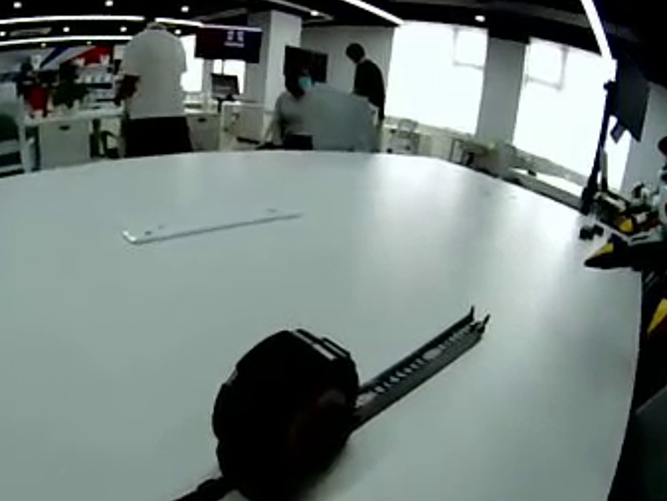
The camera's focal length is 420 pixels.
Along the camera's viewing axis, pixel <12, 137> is 2.2 m out.
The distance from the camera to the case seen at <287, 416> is 0.2 m.
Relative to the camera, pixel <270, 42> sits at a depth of 6.2 m.
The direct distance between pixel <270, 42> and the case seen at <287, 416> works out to 7.0 m.
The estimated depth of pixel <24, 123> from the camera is 2.3 m.
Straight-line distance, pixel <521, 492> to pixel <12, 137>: 3.1 m.
